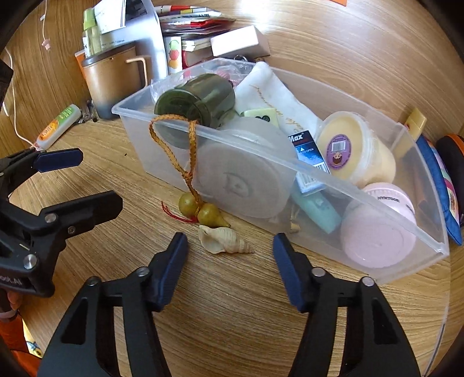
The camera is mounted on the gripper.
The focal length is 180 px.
Ignore everything else; how wide is the cream spiral seashell? 16 millimeters
How long is the cream spiral seashell please? 34 millimeters
i need the depth for the cream spiral seashell 115 millimeters
